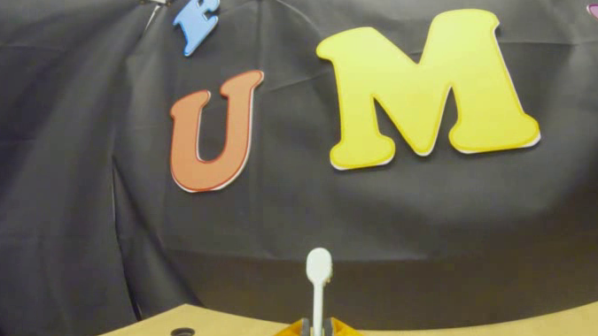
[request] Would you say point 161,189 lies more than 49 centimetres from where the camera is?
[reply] yes
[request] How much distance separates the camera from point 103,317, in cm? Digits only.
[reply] 73.6
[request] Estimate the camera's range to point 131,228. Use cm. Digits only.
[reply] 83.9
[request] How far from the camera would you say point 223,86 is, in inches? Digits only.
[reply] 26.6
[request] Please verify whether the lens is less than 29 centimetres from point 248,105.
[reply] no
